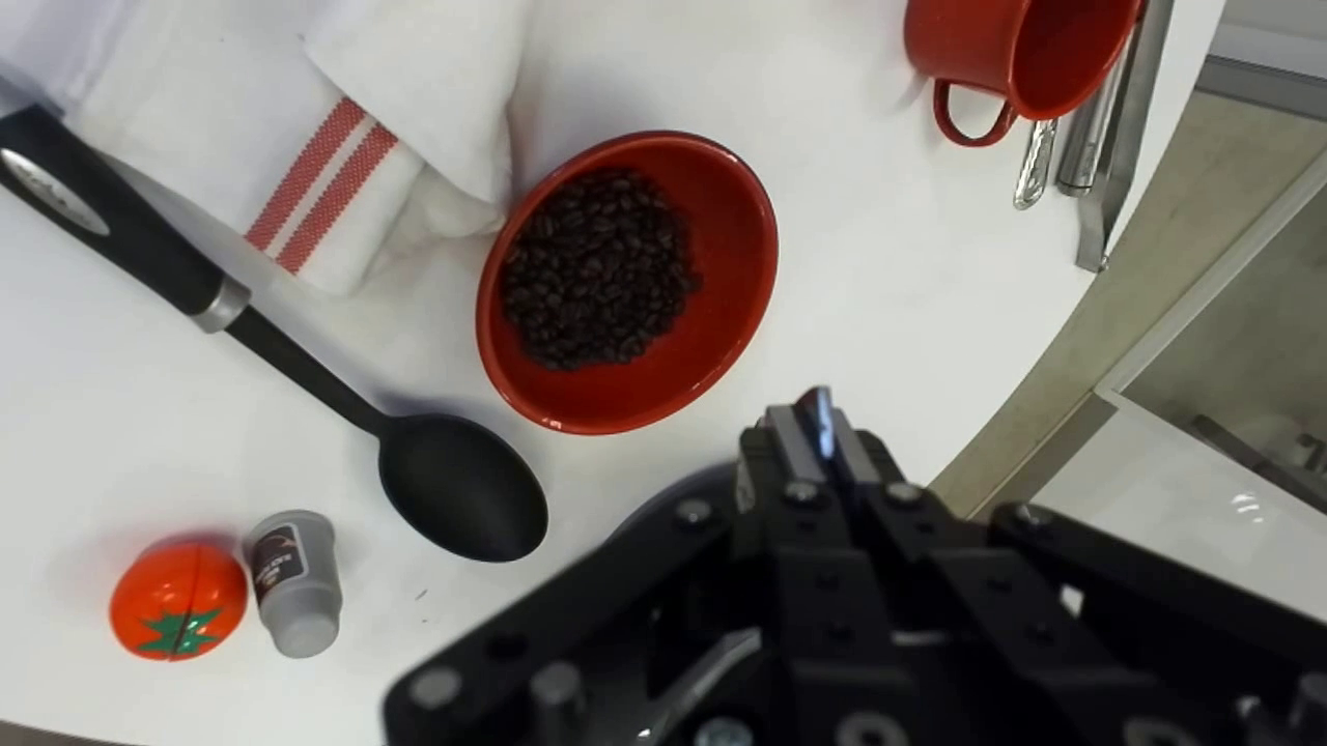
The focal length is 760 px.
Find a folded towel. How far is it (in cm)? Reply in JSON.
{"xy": [416, 103], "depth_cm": 28.7}
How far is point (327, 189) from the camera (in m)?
0.301
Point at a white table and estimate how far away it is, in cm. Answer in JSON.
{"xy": [881, 311], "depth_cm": 54.9}
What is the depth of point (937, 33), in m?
0.394
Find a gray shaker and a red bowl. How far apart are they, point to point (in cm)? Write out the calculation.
Gray shaker: pixel (300, 597), depth ~ 38.4 cm
Red bowl: pixel (731, 255), depth ~ 40.9 cm
Difference in the image plane ~ 28.2 cm
Depth difference = 40.9 - 38.4 = 2.5 cm
Distance = sqrt(difference in the image plane**2 + depth difference**2) = sqrt(28.2**2 + 2.5**2) = 28.3 cm
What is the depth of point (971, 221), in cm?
54.0
